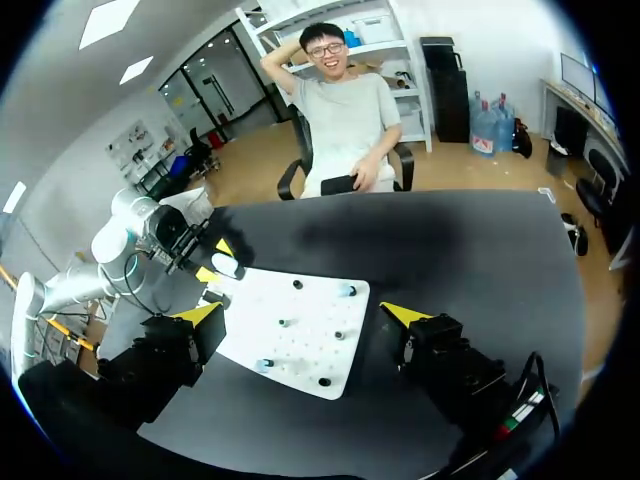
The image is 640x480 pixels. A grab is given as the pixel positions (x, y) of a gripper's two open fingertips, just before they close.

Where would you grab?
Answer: [[266, 377], [271, 349]]

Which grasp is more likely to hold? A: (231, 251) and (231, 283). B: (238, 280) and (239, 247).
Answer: A

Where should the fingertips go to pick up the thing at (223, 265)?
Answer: [[218, 272], [240, 260]]

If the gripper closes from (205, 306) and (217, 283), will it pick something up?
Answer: No

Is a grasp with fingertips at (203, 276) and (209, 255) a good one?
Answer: No

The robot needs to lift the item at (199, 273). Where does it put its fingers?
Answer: [[199, 287], [210, 266]]

